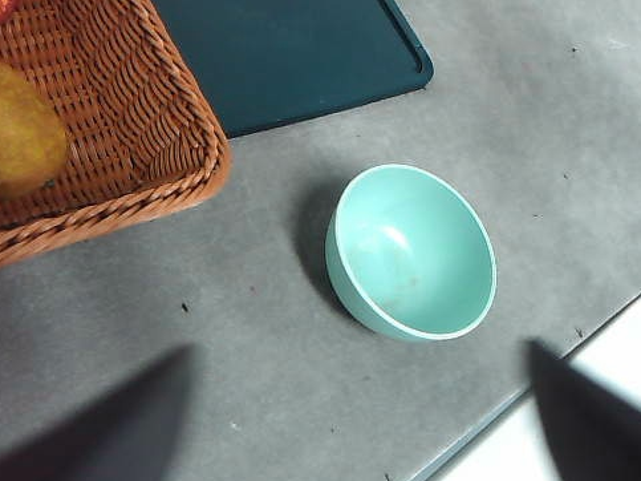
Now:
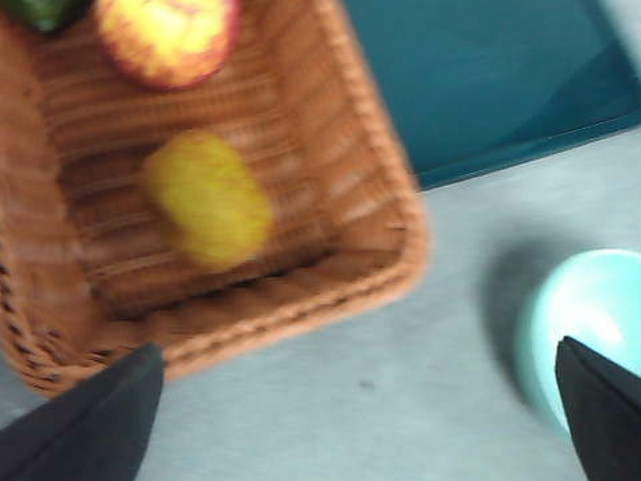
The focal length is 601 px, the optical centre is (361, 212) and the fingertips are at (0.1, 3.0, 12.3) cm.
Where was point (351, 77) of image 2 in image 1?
[142, 16]
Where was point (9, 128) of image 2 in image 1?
out of view
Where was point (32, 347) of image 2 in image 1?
out of view
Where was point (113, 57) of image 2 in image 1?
out of view
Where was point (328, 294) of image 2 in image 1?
[131, 198]
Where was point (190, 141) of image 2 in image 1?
out of view
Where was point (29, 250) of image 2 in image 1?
out of view
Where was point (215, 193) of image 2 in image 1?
[5, 110]
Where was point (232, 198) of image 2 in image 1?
[25, 116]
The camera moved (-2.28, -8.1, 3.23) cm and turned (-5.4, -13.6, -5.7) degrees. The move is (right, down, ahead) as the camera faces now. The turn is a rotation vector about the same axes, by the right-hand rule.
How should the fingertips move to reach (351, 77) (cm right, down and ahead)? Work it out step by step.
Same point in image 1: (142, 16)
Lens distortion: small
Without the rotation = (142, 16) rotated by (5.4, 13.6, 5.7) degrees = (311, -51)
Shift in y = -51 − 77 = -128 px
Pixels from centre = -51 − 212 = -263 px
Depth = (focal length × move down − pixels from centre × move ahead) / shift = (601 × (-8.1) − (-263) × 3.23) / (-128) = (-4868.1 − (-849.49)) / (-128) = -4018.61 / (-128) = 31.4 cm
Right of the camera = (x − centre x) × depth / focal length = (351 − 361) × 31.4 / 601 = -0.5 cm
Down from the camera = (y − centre y) × depth / focal length = (77 − 212) × 31.4 / 601 = -7.1 cm
From the fingertips = (right, down, depth) − fingertips = (-0.5, -7.1, 31.4) − (0.1, 3.0, 12.3) = (-0.6, -10.1, 19.1) cm
Between the fingers? no
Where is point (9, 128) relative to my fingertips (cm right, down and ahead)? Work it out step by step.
Same point in image 1: out of view, so can't triangulate
Depth by eye ≈ 28.3 cm
Right of the camera ≈ -16.4 cm
Down from the camera ≈ -3.9 cm
From the fingertips = (right, down, depth) − fingertips = (-16.4, -3.9, 28.3) − (0.1, 3.0, 12.3) = (-16.5, -6.9, 16.0) cm
Between the fingers? no
